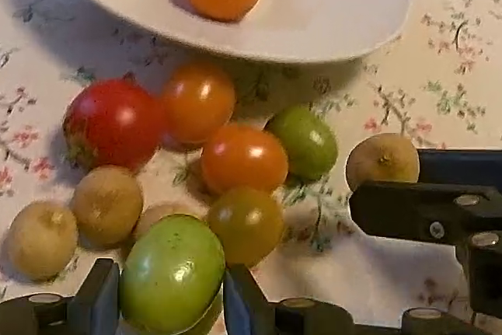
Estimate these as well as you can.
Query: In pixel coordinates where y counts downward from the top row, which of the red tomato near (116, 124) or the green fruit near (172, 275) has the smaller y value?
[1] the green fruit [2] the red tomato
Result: [2]
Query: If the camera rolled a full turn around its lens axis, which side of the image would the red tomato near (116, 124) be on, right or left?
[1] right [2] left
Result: [2]
